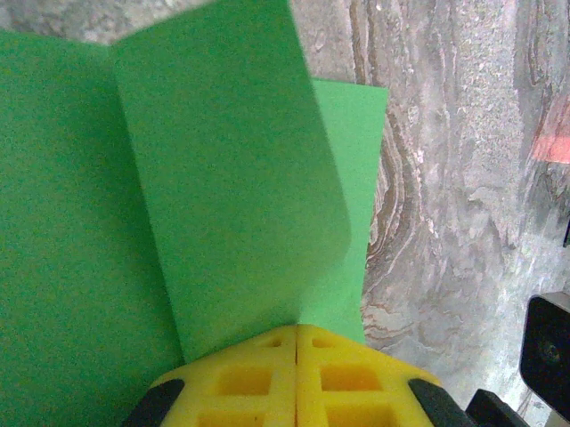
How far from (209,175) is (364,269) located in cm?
6.4

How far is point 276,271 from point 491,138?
4.99 inches

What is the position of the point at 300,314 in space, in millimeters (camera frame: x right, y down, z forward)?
(3, 28, 96)

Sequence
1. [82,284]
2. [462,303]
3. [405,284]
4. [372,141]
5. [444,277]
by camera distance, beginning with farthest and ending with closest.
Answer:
[462,303] > [444,277] > [405,284] > [372,141] > [82,284]

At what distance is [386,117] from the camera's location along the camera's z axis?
9.7 cm

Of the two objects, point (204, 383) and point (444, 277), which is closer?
point (204, 383)

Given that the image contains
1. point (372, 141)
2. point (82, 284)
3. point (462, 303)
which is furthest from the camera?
point (462, 303)

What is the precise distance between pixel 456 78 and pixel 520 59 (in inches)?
2.52

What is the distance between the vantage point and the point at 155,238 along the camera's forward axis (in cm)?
6.3

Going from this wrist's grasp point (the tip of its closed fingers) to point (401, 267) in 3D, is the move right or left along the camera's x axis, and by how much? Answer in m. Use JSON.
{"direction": "right", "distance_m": 0.040}

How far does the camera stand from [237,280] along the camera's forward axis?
0.256 ft

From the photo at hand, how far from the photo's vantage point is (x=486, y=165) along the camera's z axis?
0.161 metres

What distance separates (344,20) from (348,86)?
0.014 metres

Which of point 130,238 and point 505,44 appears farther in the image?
point 505,44

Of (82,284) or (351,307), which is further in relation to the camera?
(351,307)

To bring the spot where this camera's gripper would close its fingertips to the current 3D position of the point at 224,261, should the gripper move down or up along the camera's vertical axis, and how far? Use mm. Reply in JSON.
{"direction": "up", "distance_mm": 25}

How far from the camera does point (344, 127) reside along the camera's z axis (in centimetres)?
8.6

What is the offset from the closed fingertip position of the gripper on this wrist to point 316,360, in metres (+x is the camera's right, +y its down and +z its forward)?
(0.004, -0.005, -0.023)

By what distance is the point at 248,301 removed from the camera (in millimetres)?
82

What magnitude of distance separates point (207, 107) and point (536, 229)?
302mm

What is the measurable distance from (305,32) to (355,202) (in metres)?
0.046

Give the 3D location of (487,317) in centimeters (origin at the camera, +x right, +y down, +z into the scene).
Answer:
(13.7, 7.1, 23.9)

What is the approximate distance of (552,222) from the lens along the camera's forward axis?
316 mm

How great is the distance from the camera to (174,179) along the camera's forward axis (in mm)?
62

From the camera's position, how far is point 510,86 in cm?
15.6

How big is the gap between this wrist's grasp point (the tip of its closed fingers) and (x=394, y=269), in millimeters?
50

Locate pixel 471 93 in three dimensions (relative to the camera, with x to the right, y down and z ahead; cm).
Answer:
(6.9, -4.5, 13.1)
